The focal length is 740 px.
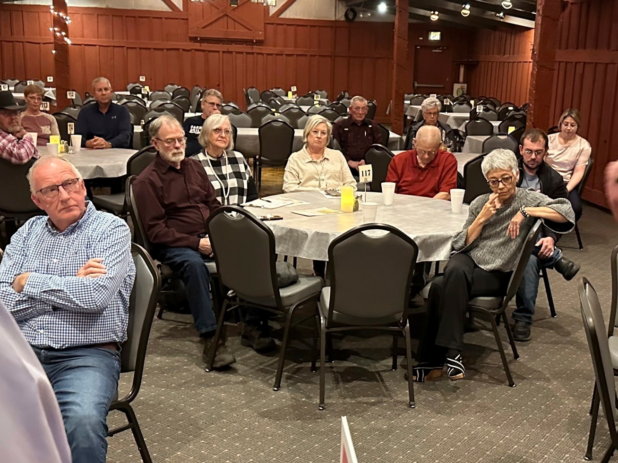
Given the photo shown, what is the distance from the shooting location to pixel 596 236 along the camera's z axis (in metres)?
7.41

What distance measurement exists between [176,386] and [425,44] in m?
19.7

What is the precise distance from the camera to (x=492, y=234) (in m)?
3.97

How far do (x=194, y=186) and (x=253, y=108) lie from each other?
713 cm

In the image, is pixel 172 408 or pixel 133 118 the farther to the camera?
pixel 133 118

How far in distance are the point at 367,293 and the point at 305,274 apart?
154cm

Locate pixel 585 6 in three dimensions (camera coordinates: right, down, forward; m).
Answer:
(3.88, -3.16, 10.22)

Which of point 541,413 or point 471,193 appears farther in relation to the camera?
point 471,193

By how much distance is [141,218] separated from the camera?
4476 millimetres

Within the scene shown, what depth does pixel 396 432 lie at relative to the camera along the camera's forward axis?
3.36 metres

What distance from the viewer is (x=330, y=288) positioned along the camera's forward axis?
353 centimetres

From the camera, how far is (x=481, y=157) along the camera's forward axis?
21.4 ft

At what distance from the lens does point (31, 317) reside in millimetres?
2723

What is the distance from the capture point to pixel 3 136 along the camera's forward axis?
5.60 m

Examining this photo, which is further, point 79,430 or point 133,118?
point 133,118

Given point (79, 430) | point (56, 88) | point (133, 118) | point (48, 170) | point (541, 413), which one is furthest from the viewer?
point (56, 88)

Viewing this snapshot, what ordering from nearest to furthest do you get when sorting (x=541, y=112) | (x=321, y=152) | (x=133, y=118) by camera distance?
(x=321, y=152) → (x=541, y=112) → (x=133, y=118)

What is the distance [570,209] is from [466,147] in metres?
5.20

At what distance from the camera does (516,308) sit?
478 cm

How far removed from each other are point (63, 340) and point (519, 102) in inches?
684

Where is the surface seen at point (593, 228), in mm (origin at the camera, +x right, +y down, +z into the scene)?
(3085, -31, 7798)

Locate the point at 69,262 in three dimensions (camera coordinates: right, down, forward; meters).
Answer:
(-0.90, 0.12, 2.84)

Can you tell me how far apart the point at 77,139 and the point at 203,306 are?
121 inches
